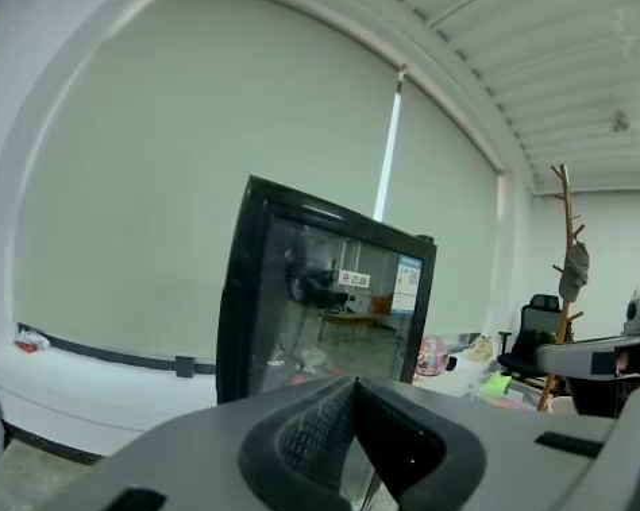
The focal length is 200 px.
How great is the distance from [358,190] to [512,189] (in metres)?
2.195

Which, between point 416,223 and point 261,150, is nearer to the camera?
point 261,150

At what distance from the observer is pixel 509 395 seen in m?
1.018

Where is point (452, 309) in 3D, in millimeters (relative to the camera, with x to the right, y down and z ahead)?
(1107, 444, 1443)

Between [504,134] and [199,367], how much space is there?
3.260m

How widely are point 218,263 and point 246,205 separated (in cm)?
64.6

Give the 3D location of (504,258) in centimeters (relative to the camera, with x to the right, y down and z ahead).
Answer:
(200.8, -1.4, 170.7)

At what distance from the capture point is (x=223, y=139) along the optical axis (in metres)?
0.801

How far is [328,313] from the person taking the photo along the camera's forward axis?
29.7cm

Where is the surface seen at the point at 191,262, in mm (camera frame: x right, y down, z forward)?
(-510, 19, 760)

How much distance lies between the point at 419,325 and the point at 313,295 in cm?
24.7

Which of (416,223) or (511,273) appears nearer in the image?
(416,223)

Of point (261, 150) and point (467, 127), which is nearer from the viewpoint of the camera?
point (261, 150)

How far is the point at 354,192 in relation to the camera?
1.060 meters

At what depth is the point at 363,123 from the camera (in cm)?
108.6

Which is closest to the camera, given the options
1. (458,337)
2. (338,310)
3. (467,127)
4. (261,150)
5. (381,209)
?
(338,310)

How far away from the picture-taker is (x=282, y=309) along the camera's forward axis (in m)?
0.270

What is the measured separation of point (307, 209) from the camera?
282 millimetres

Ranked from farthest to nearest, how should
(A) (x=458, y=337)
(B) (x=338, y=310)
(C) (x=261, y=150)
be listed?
1. (A) (x=458, y=337)
2. (C) (x=261, y=150)
3. (B) (x=338, y=310)

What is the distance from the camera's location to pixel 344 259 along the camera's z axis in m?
0.308

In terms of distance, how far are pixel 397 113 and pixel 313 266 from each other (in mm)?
1442

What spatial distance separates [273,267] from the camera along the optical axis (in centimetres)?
26.6

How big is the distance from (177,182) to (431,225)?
1467mm
